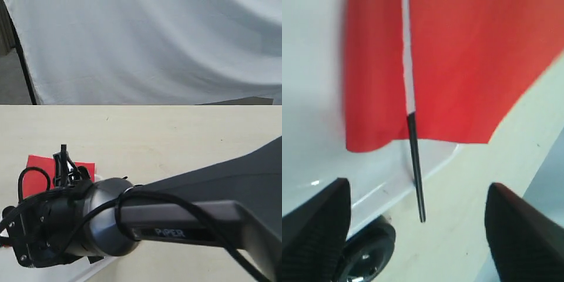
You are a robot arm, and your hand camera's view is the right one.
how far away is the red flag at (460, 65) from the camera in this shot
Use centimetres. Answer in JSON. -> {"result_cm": 22.0}
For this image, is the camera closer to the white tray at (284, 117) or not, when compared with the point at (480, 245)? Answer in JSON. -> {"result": false}
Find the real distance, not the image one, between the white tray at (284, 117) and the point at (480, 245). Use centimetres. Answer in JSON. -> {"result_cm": 11.2}
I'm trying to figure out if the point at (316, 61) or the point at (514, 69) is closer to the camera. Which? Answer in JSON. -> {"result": "point at (316, 61)"}
